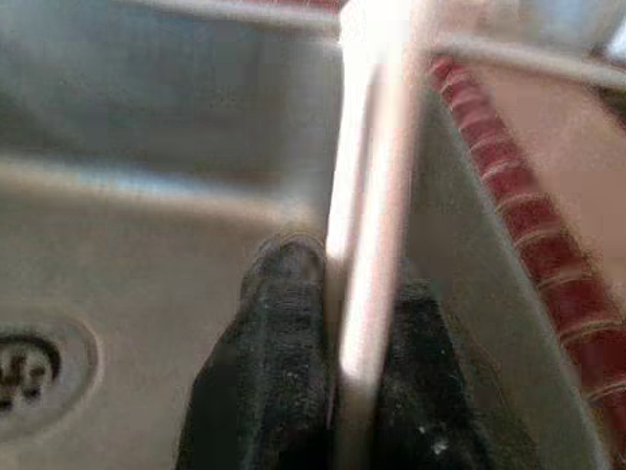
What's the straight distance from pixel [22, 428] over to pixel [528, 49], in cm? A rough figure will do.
34 cm
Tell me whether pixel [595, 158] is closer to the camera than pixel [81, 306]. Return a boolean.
True
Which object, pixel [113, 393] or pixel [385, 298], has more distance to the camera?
Pixel [113, 393]
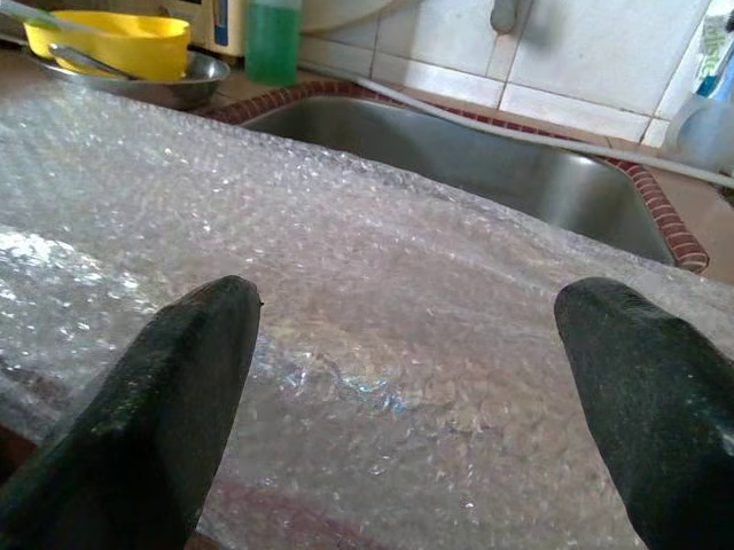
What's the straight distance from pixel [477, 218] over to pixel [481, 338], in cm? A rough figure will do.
10 cm
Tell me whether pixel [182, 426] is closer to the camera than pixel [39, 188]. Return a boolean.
True
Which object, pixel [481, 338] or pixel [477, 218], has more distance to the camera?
Pixel [477, 218]
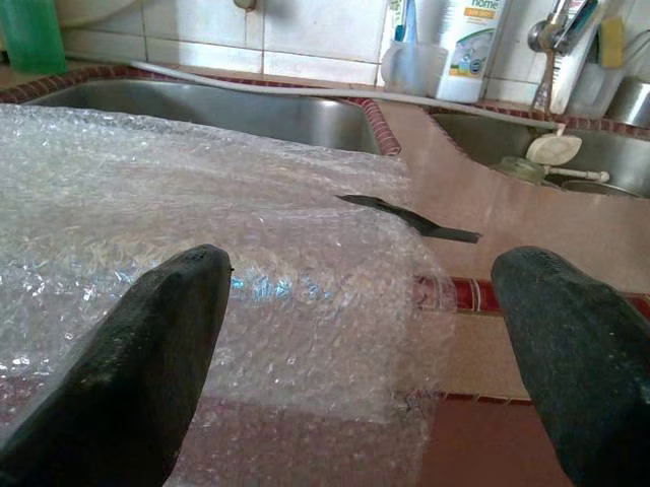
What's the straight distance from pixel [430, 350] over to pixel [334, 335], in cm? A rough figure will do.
5 cm
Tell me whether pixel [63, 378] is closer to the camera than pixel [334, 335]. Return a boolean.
True
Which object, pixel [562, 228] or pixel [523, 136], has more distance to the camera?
Pixel [523, 136]
